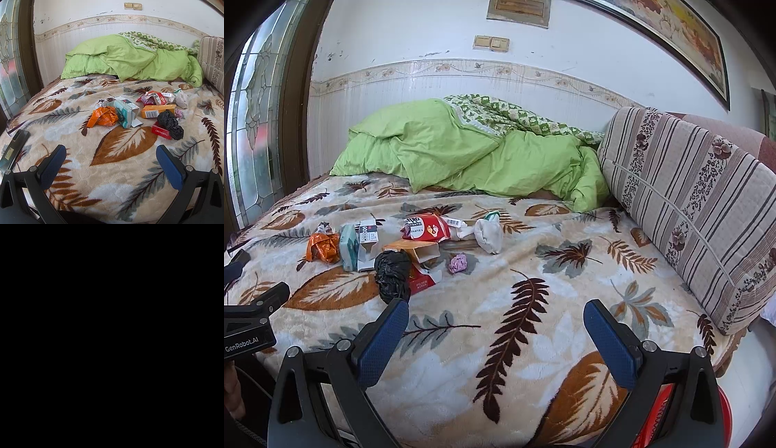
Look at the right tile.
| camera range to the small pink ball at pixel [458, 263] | 33.1 cm. |
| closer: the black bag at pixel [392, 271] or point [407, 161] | The black bag at pixel [392, 271]. |
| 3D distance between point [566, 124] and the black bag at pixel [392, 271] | 86.0 cm. |
